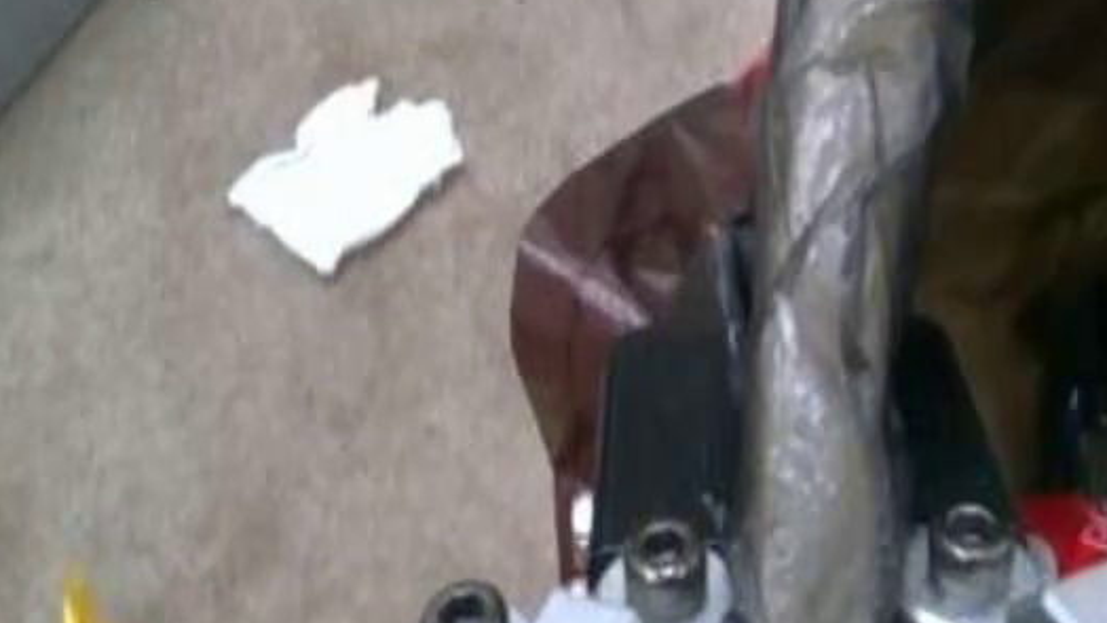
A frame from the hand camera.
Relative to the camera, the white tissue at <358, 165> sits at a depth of 61 cm.
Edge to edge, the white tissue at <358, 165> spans 11 cm.
